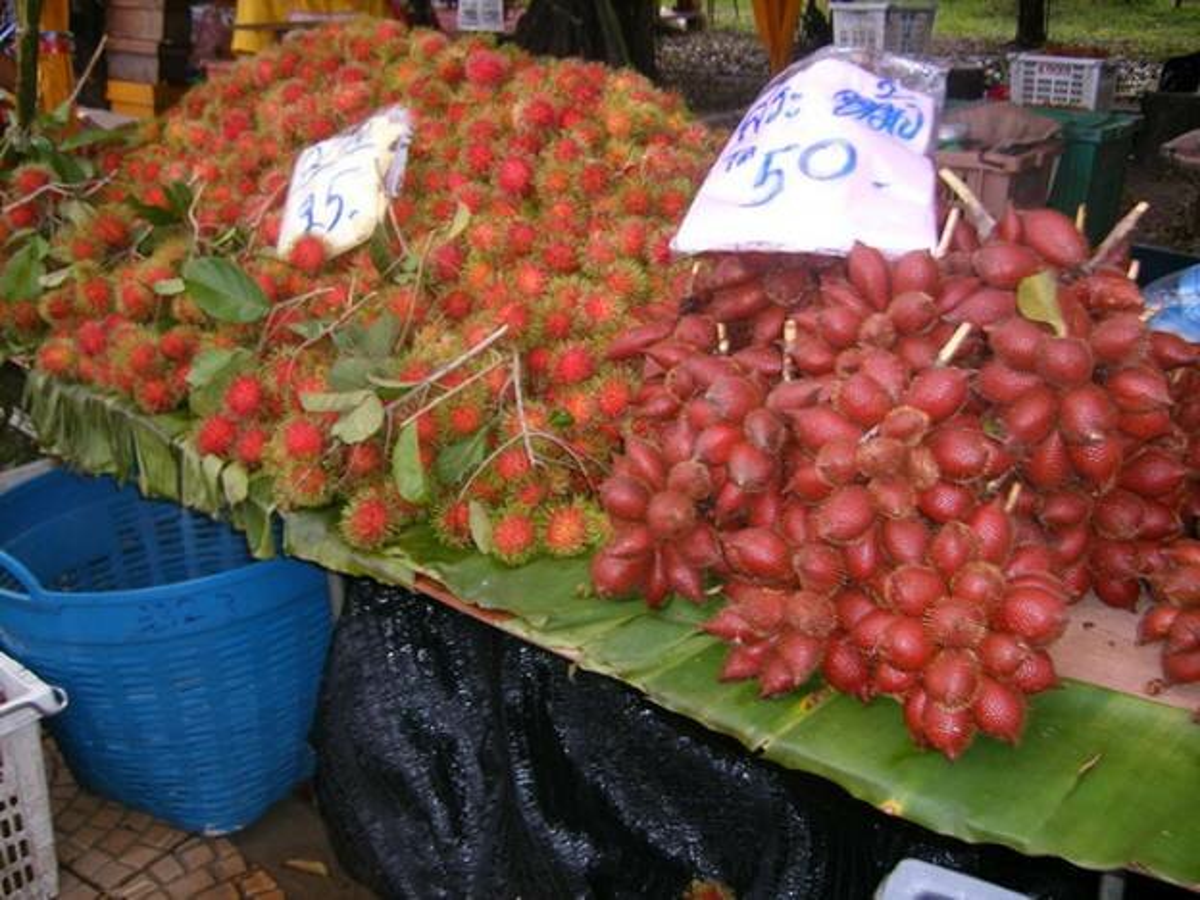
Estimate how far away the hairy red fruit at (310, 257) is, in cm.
191.4
